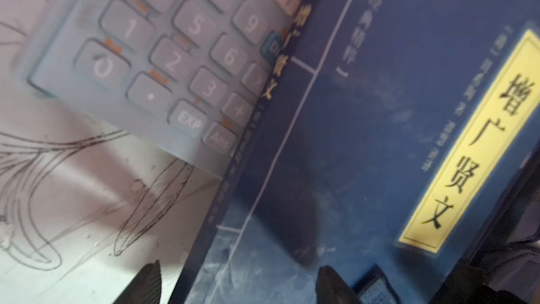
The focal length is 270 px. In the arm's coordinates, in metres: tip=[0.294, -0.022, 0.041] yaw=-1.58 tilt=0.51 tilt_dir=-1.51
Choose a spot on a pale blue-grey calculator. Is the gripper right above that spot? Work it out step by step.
Pale blue-grey calculator: pixel (160, 31)
Going straight down, the gripper lands at: (241, 280)
Gap right in the image ~ -0.015 m
Gap up in the image ~ 0.079 m
Image right, in the arm's axes = (cos(yaw), sin(yaw)) = (cos(-1.58), sin(-1.58)) = (-0.009, -1.000)
Image up, in the arm's axes = (-sin(yaw), cos(yaw)) = (1.000, -0.009)
Move = gap right * image right + gap up * image up = -0.015 * (-0.009, -1.000) + 0.079 * (1.000, -0.009) = (0.079, 0.014) m
New position = tip + move = (0.294, -0.022) + (0.079, 0.014) = (0.373, -0.008) m
Length of the move = sqrt(0.079**2 + 0.014**2) = 0.080 m
Lined up (within 0.02 m)? 0.080 >= 0.02, so no
